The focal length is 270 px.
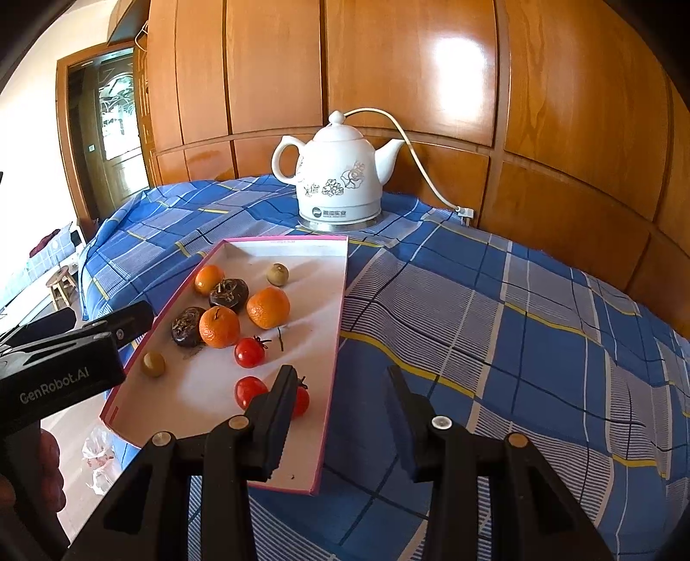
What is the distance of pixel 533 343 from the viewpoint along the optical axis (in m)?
0.234

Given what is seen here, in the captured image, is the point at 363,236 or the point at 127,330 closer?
the point at 127,330

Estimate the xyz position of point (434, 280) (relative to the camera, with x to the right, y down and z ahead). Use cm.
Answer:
(11.7, -2.5, 31.3)

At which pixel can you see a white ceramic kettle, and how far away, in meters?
[336,172], 0.362 meters

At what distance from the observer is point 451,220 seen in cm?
46.2

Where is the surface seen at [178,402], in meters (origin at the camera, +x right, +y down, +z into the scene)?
(-0.138, 0.087, 0.184)

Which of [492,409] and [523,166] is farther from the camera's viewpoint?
[523,166]

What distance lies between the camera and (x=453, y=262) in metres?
0.344

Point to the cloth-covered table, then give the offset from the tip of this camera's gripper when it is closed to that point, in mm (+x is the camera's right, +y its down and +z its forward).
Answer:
[517,328], offset (203, -5, 124)

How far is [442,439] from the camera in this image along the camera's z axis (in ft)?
0.221

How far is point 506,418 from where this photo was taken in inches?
6.82

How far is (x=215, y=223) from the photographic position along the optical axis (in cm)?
43.8

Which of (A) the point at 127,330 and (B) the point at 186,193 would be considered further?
(B) the point at 186,193

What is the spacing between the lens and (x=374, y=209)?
16.83 inches

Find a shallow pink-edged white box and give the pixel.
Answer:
(332, 358)

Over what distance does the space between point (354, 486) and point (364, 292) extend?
0.650 ft

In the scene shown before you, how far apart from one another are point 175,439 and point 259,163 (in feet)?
2.634

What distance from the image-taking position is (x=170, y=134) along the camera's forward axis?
0.846 meters

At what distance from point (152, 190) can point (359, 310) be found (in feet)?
2.786

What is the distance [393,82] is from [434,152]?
0.168 m
